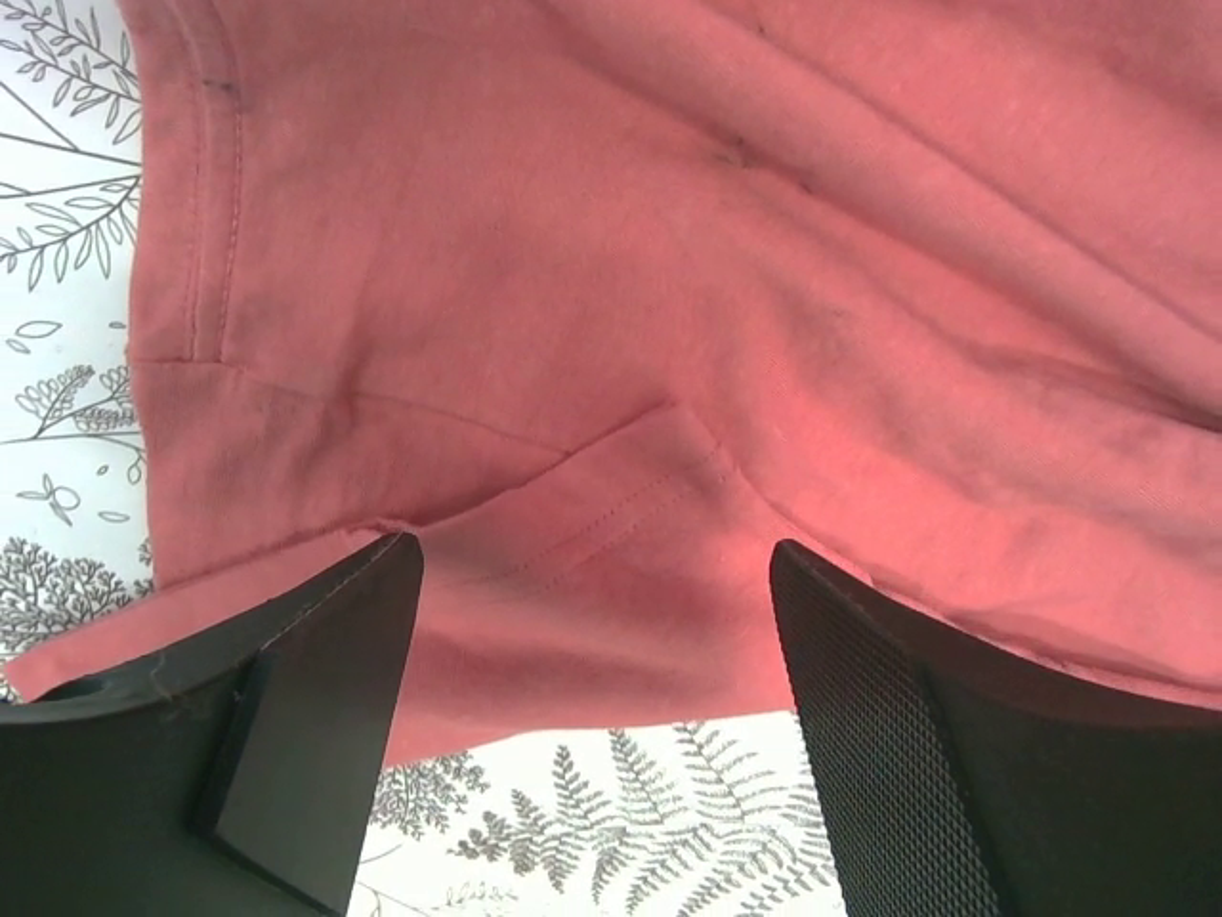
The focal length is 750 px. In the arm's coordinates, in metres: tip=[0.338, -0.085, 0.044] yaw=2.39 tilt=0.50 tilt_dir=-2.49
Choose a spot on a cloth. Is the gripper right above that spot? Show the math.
Cloth: pixel (690, 285)
Spot straight below the gripper: (579, 494)
Offset right in the image ≈ 0.024 m
Offset up in the image ≈ 0.048 m
Image right, in the arm's axes = (cos(yaw), sin(yaw)) = (cos(2.39), sin(2.39)) = (-0.731, 0.683)
Image up, in the arm's axes = (-sin(yaw), cos(yaw)) = (-0.683, -0.731)
Move = offset right * image right + offset up * image up = 0.024 * (-0.731, 0.683) + 0.048 * (-0.683, -0.731) = (-0.050, -0.019) m
Goal = tip + move = (0.338, -0.085) + (-0.050, -0.019) = (0.288, -0.104) m
Distance to move = sqrt((-0.050)^2 + (-0.019)^2) = 0.053 m
Lined up (within 0.02 m)? 0.053 >= 0.02, so no
